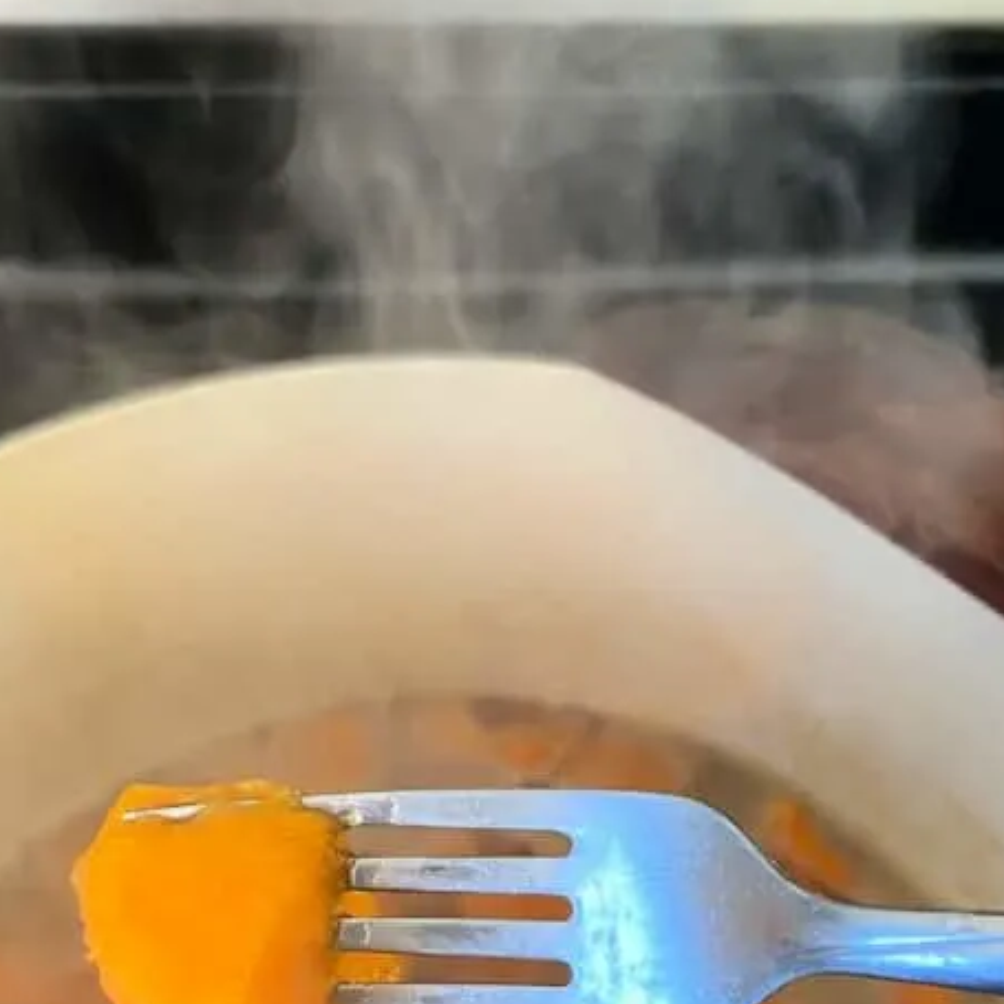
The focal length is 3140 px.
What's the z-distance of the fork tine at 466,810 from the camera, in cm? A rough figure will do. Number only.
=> 33
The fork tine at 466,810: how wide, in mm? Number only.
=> 4
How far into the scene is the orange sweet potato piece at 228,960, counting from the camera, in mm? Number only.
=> 325
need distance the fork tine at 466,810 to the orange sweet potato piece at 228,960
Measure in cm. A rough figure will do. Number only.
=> 3
